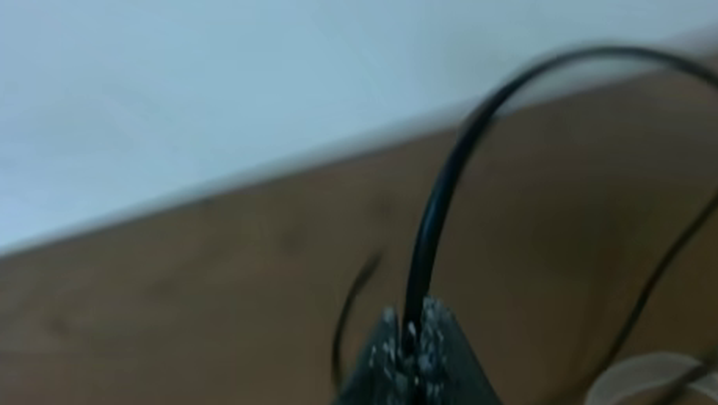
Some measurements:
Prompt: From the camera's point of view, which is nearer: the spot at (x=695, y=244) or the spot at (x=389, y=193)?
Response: It looks like the spot at (x=695, y=244) is nearer.

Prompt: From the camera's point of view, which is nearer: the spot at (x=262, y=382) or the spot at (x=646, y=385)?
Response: It looks like the spot at (x=646, y=385) is nearer.

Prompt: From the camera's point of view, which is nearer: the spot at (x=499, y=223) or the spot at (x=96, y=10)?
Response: It looks like the spot at (x=96, y=10) is nearer.

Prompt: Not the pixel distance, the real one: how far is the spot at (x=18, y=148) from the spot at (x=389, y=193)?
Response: 0.336 meters

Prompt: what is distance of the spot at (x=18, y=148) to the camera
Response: 0.473 meters from the camera.

